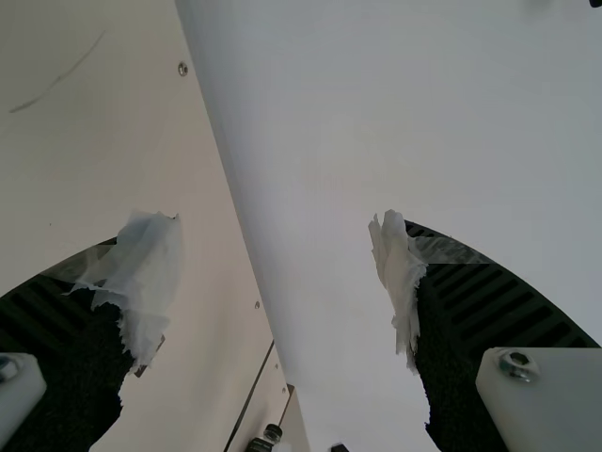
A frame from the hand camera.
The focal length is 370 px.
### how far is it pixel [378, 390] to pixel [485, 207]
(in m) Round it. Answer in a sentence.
The direct distance between pixel [378, 390] and pixel [485, 207] works out to 0.56m.

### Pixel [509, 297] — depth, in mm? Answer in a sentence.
Looking through the camera, pixel [509, 297] is about 85mm away.

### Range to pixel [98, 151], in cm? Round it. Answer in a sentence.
From the lens, pixel [98, 151] is about 31cm away.

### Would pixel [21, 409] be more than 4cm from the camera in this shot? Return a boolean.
true

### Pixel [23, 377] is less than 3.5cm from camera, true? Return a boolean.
false

